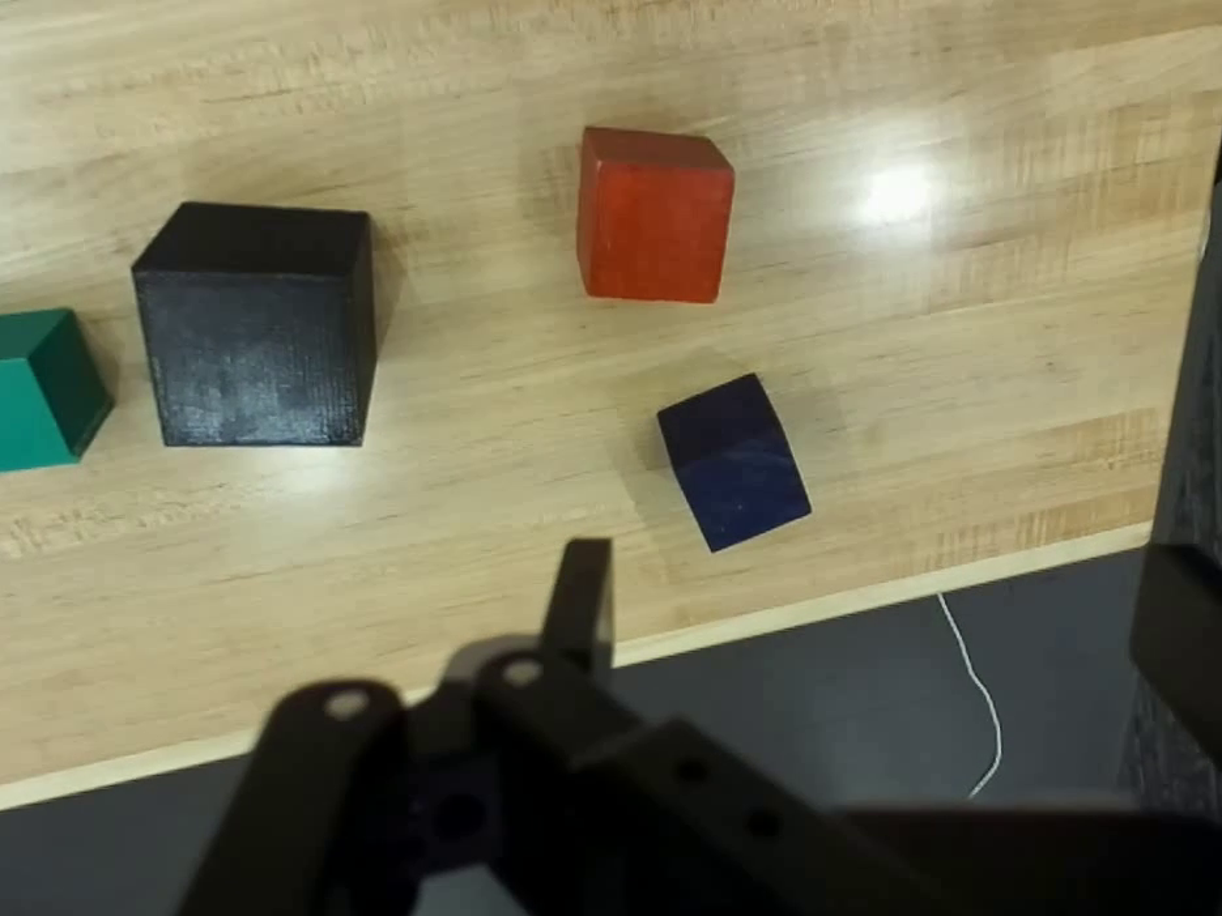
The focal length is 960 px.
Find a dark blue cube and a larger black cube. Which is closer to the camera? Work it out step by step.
Dark blue cube: pixel (735, 463), depth ≈ 40.9 cm
Larger black cube: pixel (258, 341), depth ≈ 31.6 cm
Comparison: 31.6 < 40.9
Closer to the camera: larger black cube
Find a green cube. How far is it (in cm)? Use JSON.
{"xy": [1, 393], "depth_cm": 33.6}
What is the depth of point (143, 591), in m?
0.443
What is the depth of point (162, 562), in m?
0.437
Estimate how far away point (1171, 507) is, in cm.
198.8
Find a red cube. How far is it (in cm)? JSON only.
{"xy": [658, 216], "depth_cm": 33.8}
